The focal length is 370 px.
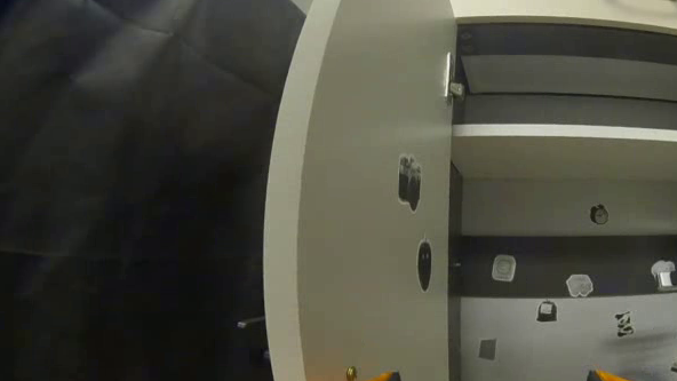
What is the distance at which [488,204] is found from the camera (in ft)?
1.881

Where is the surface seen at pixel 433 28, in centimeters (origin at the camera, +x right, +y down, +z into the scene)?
(7.4, -17.1, 30.1)

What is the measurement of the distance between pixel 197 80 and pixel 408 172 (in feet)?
1.904

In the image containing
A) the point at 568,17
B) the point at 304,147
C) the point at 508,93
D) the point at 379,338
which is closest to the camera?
the point at 304,147

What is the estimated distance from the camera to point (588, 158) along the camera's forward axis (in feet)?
1.308

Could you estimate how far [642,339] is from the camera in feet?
1.328

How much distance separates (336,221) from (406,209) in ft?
0.301

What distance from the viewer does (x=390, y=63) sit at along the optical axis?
0.209 meters

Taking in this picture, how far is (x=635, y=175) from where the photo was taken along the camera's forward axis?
1.434ft

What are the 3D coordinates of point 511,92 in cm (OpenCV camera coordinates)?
(30.6, -21.6, 60.2)

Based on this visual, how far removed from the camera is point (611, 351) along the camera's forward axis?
1.403ft

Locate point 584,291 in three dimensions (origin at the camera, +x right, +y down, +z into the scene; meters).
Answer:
(0.390, 0.190, 0.472)

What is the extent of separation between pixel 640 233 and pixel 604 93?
30.3cm

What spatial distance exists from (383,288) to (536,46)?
0.438 m

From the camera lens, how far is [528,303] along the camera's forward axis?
51.3 centimetres

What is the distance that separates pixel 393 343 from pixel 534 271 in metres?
0.435

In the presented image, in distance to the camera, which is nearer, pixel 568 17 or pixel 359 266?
pixel 359 266

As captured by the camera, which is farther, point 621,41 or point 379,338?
point 621,41

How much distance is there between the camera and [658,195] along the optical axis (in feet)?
1.434

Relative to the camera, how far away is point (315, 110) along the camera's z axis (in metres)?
0.139

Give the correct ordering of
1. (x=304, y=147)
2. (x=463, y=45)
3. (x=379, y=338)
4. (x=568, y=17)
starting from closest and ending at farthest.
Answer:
1. (x=304, y=147)
2. (x=379, y=338)
3. (x=568, y=17)
4. (x=463, y=45)

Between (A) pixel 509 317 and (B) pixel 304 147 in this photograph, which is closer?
(B) pixel 304 147

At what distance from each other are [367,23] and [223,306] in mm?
656
